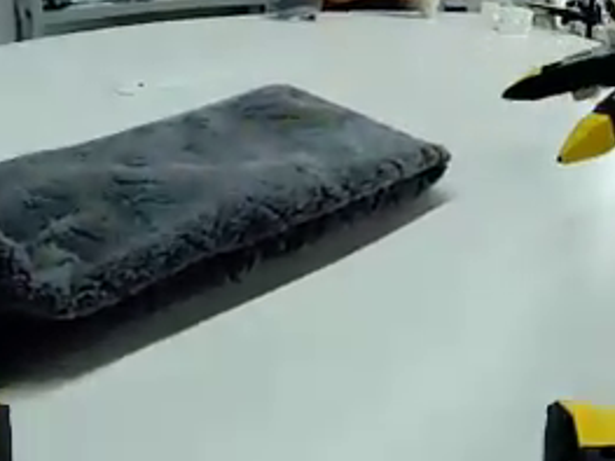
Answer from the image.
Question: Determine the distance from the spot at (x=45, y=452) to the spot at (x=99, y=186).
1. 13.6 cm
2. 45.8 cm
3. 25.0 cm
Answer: 1

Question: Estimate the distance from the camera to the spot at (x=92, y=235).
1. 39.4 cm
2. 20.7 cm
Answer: 2

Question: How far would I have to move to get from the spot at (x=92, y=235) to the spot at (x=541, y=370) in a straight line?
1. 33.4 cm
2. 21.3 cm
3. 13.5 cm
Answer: 2

